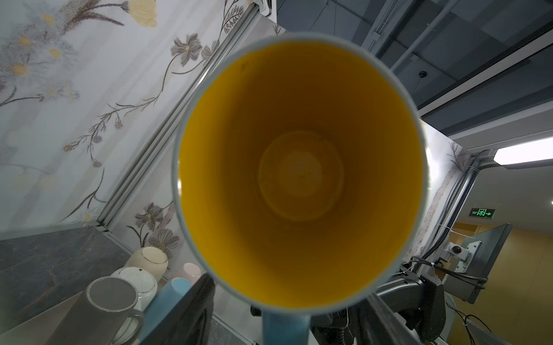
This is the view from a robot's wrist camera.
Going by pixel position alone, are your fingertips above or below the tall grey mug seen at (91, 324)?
above
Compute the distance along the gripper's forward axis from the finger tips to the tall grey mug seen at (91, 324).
10.1 cm
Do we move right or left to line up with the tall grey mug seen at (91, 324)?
left
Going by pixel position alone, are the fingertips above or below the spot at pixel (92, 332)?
above
